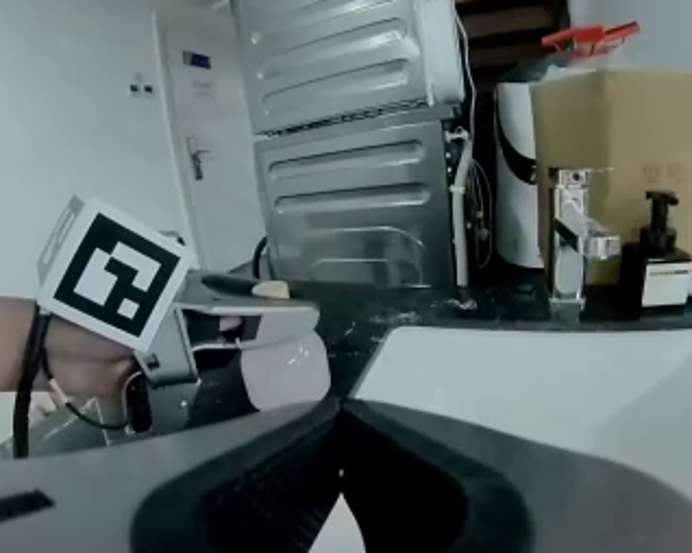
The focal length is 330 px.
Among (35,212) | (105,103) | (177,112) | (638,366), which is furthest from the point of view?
(177,112)

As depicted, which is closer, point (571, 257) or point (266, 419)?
point (266, 419)

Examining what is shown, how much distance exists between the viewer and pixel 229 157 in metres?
2.559

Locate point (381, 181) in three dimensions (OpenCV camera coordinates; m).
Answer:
(0.083, -0.216, 0.731)

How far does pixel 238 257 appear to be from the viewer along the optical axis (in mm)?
2780

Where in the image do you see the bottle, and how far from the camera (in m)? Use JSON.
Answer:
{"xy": [286, 375], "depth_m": 0.287}

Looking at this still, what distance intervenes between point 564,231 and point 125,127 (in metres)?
2.397

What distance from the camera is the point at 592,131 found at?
1.150ft

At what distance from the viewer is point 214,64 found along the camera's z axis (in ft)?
7.447

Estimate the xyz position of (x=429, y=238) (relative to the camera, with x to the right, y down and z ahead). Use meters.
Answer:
(0.193, -0.086, 0.741)

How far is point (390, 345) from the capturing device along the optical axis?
39.6 cm

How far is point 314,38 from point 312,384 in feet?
2.438

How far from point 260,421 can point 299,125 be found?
785 millimetres

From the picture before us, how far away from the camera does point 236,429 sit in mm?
86

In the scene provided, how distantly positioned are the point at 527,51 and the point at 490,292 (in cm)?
218.7

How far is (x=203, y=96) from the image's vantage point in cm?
224.9

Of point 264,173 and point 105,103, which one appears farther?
point 105,103

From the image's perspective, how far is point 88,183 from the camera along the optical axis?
1633 mm

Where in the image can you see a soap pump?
(656, 257)
